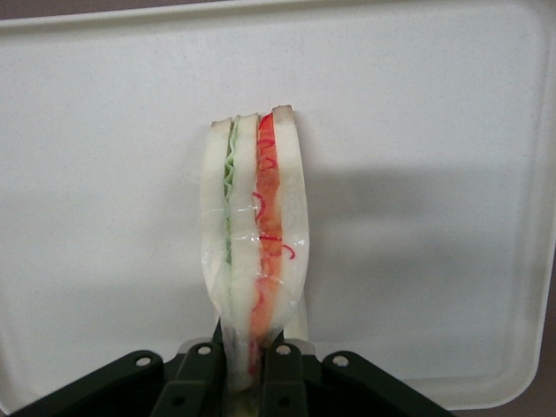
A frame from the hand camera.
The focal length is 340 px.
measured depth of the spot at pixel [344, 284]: 22.6 cm.
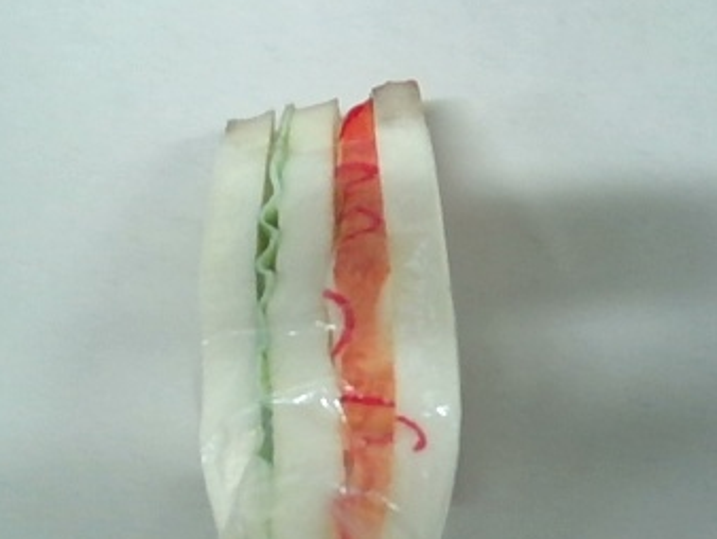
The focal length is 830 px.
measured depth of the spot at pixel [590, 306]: 21.9 cm.
